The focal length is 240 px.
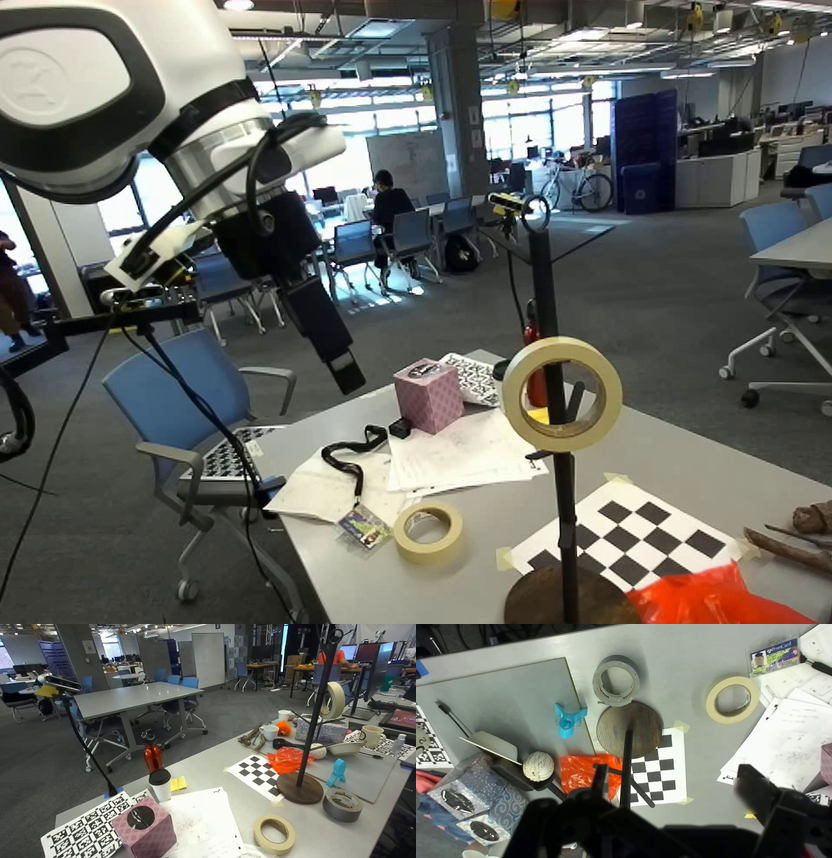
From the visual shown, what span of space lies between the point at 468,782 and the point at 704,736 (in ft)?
2.05

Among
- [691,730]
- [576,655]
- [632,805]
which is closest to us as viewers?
[576,655]

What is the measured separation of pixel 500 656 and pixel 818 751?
0.84m

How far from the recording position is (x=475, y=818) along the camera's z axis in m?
0.67

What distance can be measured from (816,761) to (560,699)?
71.2 centimetres

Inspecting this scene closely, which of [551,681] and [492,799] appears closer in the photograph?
[551,681]

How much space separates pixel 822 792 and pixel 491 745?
0.93m

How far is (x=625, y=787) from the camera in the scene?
44.9cm

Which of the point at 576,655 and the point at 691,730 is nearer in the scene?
the point at 576,655

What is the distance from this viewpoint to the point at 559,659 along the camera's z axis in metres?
0.54

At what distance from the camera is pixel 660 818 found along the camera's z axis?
2.733 feet

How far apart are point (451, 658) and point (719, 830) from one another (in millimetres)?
677

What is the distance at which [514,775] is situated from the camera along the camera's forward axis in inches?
26.10

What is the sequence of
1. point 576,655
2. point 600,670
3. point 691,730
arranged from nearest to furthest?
point 600,670 < point 576,655 < point 691,730

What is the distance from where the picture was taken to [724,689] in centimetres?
55.9

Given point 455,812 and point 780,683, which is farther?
point 455,812

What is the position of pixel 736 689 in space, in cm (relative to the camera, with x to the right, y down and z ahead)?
(26.2, -12.2, 55.7)

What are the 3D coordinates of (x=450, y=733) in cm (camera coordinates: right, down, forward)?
(-48.6, -2.2, 66.7)

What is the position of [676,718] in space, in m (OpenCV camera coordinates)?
(0.133, -0.057, 0.611)

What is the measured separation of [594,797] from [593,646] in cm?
47.4

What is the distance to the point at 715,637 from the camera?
0.50 metres

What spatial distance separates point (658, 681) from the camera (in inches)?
21.95

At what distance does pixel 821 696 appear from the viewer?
54.9cm
